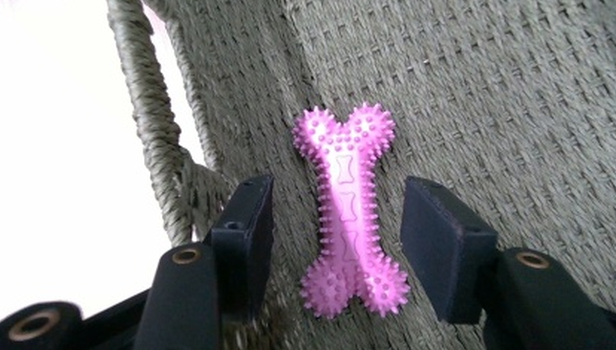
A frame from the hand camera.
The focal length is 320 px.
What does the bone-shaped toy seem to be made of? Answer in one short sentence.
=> It seems to be made of rubber or soft plastic.
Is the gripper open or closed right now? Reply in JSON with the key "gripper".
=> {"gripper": "open"}
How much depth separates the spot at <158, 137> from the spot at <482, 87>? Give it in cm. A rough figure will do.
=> The range offset of the spot at <482, 87> beyond the spot at <158, 137> is 10 centimeters.
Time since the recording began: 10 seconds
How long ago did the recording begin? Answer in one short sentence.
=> The recording began 10 seconds ago.
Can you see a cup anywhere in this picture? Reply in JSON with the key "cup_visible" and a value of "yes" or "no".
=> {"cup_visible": "no"}
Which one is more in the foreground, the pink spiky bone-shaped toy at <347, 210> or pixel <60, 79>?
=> Weighing the pink spiky bone-shaped toy at <347, 210> against pixel <60, 79> for camera distance, the nearer is the pink spiky bone-shaped toy at <347, 210>.
